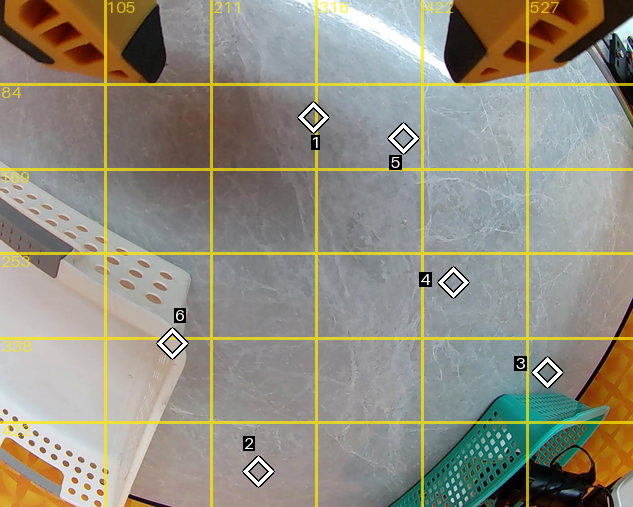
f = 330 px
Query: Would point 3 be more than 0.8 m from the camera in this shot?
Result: Nope
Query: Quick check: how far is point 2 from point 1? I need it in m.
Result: 0.331 m
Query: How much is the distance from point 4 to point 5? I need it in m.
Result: 0.117 m
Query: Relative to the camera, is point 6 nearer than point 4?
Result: Yep
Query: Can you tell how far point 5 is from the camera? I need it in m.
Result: 0.198 m
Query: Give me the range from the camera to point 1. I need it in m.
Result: 0.186 m
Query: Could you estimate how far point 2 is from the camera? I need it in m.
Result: 0.272 m
